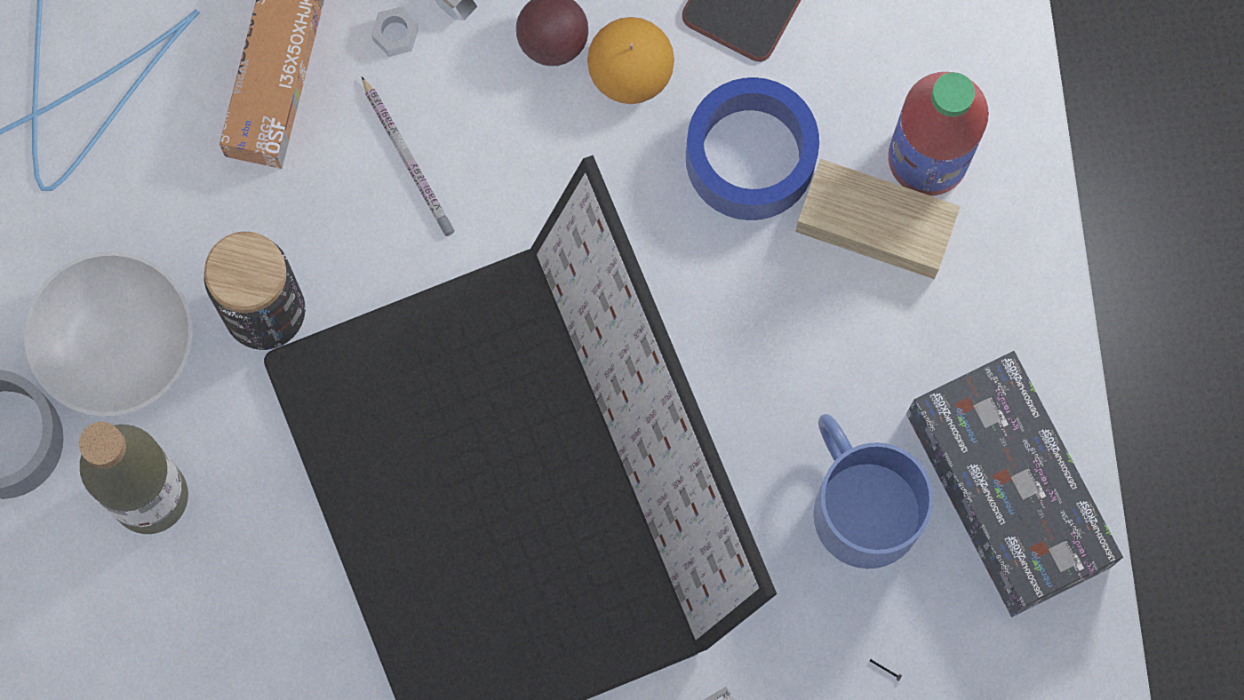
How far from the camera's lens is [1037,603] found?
231.9 cm

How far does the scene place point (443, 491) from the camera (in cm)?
233.8

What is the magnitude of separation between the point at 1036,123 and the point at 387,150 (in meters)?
0.507

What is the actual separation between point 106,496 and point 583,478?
367 mm

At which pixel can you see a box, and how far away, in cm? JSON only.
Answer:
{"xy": [1013, 483], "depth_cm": 229.1}

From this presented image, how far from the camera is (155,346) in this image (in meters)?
2.367

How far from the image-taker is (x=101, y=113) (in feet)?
7.903

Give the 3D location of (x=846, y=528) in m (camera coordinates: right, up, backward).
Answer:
(0.170, -0.136, -2.342)

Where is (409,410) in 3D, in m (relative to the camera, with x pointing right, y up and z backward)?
(-0.162, -0.046, -2.350)

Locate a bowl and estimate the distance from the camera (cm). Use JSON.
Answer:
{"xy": [107, 333], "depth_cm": 236.9}

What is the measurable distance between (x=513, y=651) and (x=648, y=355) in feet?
0.894

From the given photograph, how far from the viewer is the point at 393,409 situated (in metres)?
2.351

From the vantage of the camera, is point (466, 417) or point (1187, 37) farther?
point (1187, 37)

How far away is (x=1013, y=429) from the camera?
2299 millimetres

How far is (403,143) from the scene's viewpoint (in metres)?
2.398

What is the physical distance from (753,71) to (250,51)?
39.2 cm

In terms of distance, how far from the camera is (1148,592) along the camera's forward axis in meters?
3.004

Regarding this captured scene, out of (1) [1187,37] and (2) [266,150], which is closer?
(2) [266,150]

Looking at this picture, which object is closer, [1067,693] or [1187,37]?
[1067,693]
